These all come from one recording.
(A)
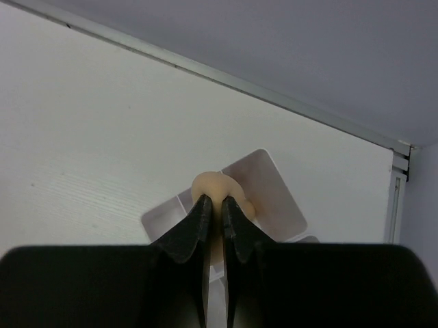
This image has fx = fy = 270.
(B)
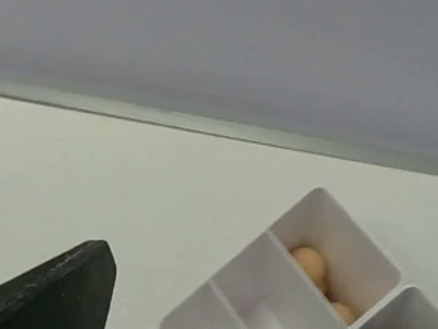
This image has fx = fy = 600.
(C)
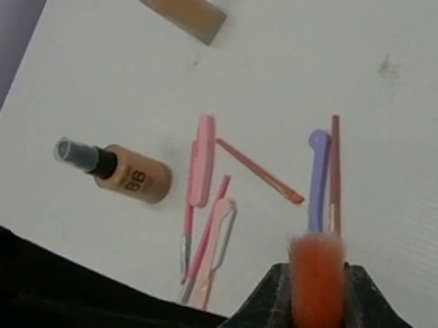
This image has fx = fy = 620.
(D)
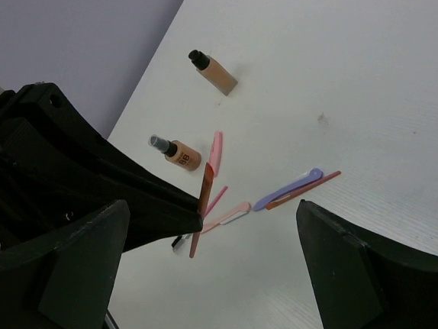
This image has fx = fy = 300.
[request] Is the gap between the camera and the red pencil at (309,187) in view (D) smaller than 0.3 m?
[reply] no
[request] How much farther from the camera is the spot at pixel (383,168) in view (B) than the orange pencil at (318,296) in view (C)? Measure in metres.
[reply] 0.492 m
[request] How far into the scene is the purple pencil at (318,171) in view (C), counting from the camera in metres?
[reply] about 0.426 m
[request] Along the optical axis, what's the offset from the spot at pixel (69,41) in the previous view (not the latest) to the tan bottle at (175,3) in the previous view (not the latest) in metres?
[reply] about -0.189 m
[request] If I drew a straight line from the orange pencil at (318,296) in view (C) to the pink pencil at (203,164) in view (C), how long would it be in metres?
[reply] about 0.398 m
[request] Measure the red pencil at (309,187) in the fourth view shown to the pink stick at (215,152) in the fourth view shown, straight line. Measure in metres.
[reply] about 0.170 m
